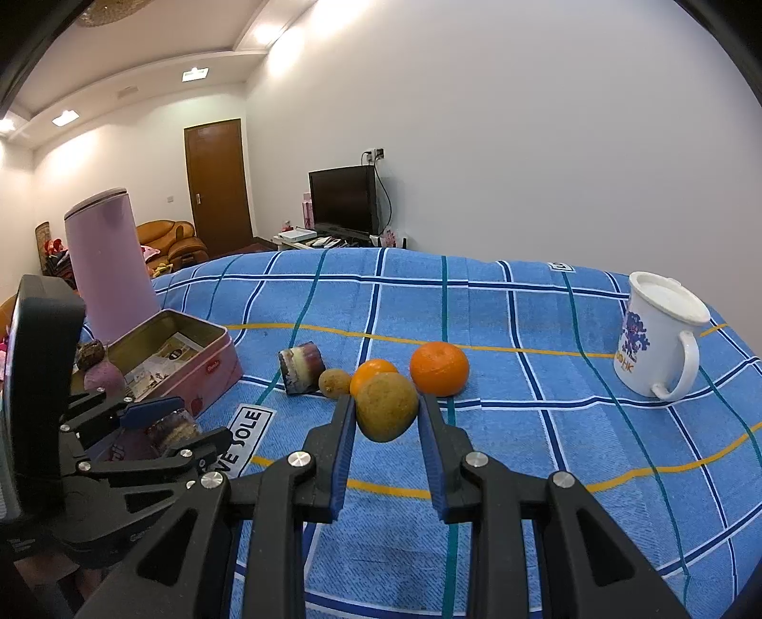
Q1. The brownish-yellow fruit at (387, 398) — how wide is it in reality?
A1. 2.4cm

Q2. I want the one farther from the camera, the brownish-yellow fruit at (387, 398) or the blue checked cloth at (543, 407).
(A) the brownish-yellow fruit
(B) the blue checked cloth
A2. B

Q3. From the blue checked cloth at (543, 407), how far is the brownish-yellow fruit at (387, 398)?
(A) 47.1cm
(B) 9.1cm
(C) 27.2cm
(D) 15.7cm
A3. D

